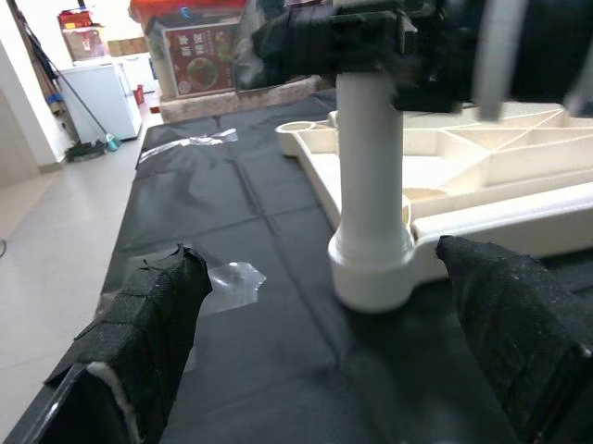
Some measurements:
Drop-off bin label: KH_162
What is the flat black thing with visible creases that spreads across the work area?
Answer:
It is a black sheet covering the work surface.
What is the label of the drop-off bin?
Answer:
The drop-off bin is labelled KH_162.
Identify the one closer to the camera: the spot @ (371, 269) or the surface at (552, 297).
Answer:
surface at (552, 297)
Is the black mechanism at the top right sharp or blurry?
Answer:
It is blurry
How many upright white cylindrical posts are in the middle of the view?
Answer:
Just one
